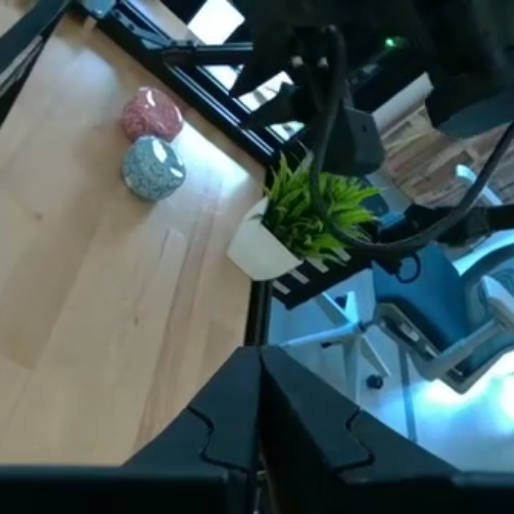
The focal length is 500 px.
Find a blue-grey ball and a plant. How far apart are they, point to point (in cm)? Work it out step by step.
Blue-grey ball: pixel (154, 174), depth ≈ 48.8 cm
Plant: pixel (290, 220), depth ≈ 49.8 cm
Difference in the image plane ≈ 14.3 cm
Depth difference = 49.8 - 48.8 = 1.0 cm
Distance = √(difference in the image plane² + depth difference²) = √(14.3² + 1.0²) = 14.3 cm
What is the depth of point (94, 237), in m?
0.45
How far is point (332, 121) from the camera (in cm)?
32.9
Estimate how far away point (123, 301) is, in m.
0.44
